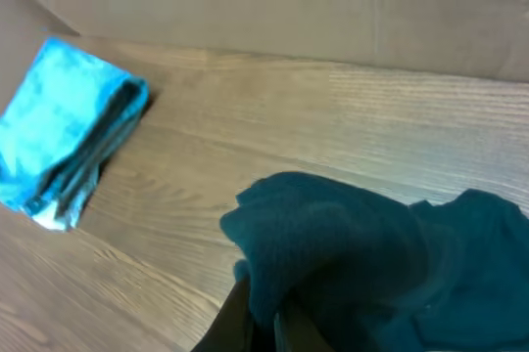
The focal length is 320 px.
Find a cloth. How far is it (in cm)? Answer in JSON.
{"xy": [34, 156], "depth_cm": 48.0}
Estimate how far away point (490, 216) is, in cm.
33.5
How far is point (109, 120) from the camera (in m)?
0.518
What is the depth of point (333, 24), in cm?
40.8
